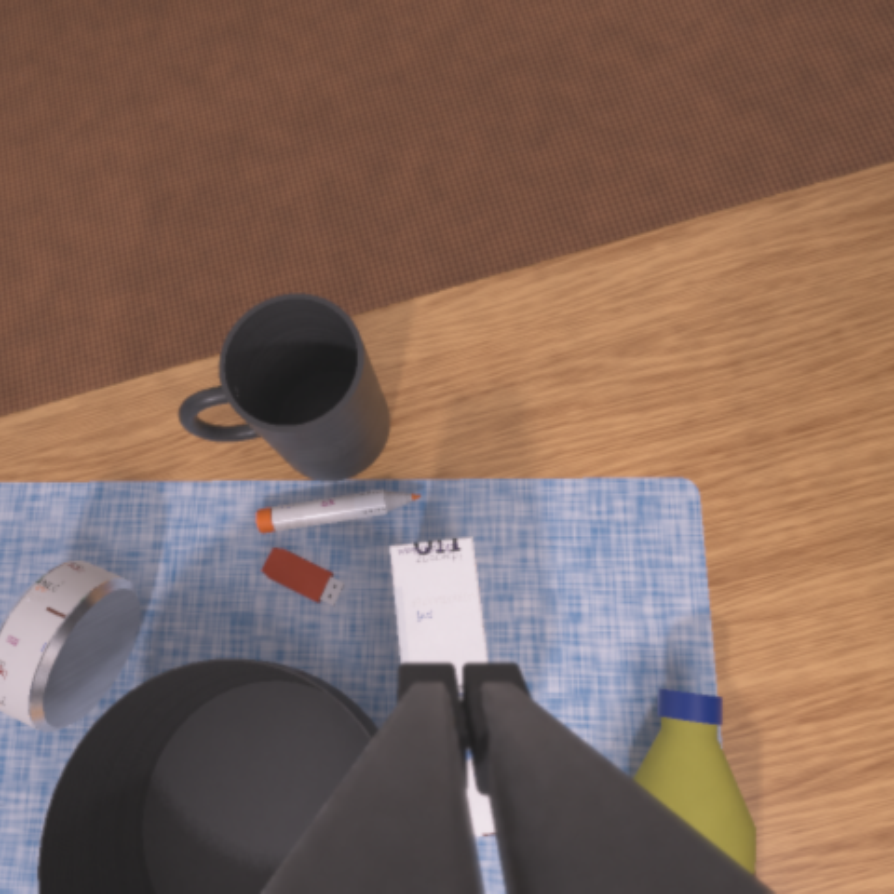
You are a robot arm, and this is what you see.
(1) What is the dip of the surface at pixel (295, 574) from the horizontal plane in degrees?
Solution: 0°
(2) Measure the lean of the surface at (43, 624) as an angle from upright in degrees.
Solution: 75°
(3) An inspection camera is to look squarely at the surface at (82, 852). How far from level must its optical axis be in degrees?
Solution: 5°
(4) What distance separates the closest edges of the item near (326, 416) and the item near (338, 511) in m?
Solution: 0.01m
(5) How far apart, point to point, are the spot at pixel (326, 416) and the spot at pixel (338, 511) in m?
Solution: 0.09m
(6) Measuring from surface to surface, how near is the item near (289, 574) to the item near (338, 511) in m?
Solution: 0.01m
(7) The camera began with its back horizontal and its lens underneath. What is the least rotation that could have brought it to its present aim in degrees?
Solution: 16°
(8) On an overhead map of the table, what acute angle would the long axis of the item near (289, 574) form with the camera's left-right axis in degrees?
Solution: 25°
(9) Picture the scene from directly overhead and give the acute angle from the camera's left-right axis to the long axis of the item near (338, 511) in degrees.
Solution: 9°
